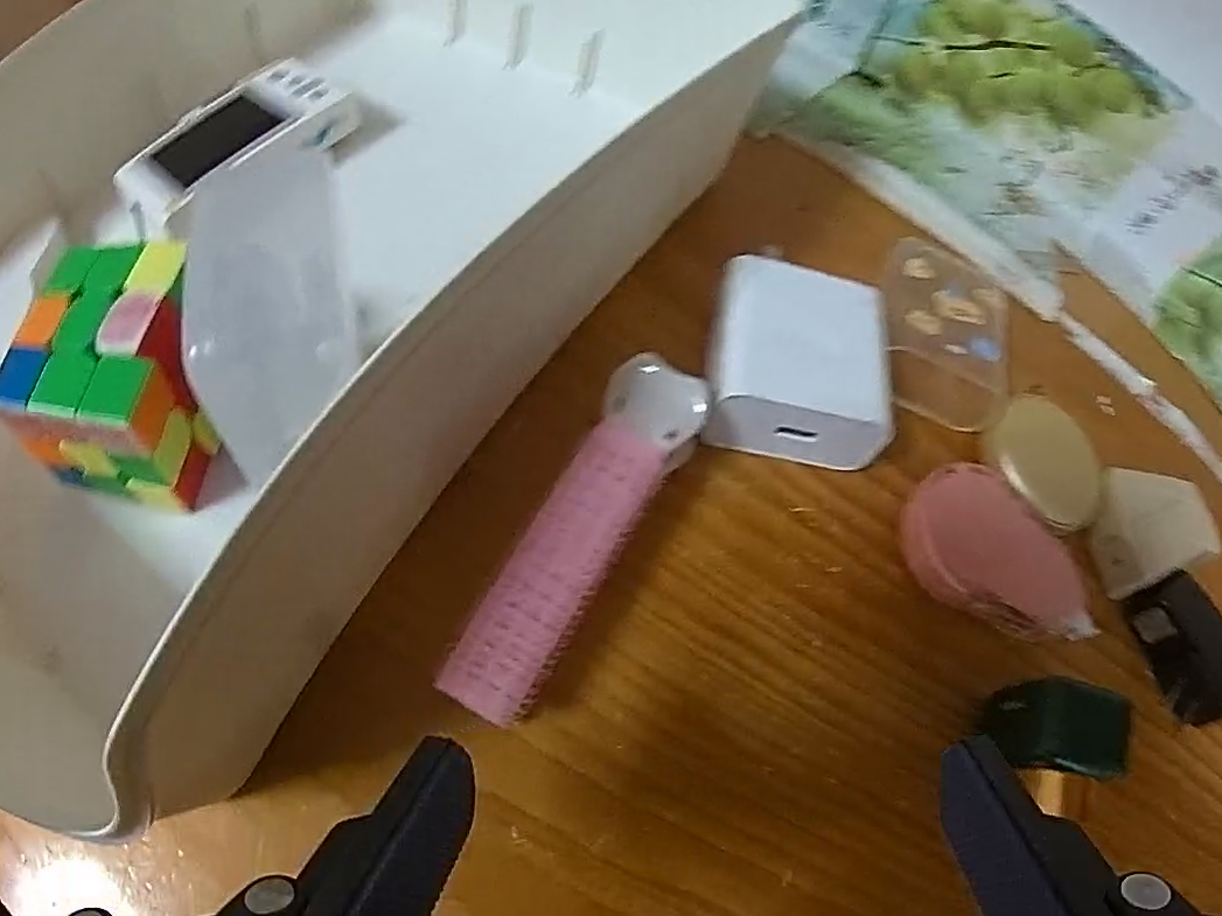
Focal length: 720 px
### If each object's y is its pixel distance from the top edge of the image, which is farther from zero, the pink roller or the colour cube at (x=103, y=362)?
the pink roller

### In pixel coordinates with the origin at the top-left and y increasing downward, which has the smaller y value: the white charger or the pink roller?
the white charger

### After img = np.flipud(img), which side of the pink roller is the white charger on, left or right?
right

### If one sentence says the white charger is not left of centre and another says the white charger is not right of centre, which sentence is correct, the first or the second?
the first

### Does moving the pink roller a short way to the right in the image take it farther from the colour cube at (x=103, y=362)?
yes

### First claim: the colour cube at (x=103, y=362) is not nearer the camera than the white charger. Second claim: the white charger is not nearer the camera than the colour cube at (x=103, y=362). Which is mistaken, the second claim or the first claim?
the first claim

